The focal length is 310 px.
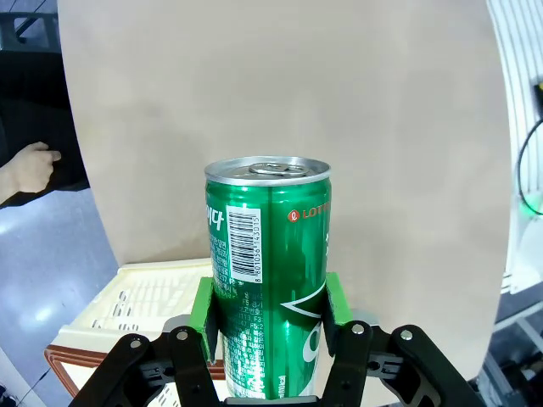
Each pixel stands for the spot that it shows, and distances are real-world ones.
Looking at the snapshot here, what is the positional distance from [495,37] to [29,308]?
8.509 feet

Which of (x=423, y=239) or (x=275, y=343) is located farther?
(x=423, y=239)

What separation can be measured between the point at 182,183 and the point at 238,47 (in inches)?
7.16

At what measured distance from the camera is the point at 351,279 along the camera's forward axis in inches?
15.98

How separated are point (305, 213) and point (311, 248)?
15 mm

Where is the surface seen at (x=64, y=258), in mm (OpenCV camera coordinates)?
(-1172, 280, 1463)

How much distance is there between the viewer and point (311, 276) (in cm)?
11.9

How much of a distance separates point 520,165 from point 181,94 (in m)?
0.619

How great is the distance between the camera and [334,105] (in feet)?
1.110

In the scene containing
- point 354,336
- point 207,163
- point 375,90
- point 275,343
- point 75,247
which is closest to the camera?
point 354,336

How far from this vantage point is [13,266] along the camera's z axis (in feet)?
5.020

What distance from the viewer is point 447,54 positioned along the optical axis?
12.00 inches

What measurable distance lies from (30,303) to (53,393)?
3.763 ft

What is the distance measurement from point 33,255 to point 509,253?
220.2cm

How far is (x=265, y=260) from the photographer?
111 millimetres

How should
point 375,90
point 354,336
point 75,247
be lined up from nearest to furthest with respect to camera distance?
point 354,336, point 375,90, point 75,247

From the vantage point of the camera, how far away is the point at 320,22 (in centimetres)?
30.8

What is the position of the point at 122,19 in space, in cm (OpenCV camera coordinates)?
(-19.3, -24.7, 31.6)

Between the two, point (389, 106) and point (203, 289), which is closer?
point (203, 289)

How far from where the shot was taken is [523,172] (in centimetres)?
46.6

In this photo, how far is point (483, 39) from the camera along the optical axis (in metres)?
0.291

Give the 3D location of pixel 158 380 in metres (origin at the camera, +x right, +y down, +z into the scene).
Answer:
(-0.041, 0.063, 0.095)

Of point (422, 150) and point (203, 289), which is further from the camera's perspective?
point (422, 150)
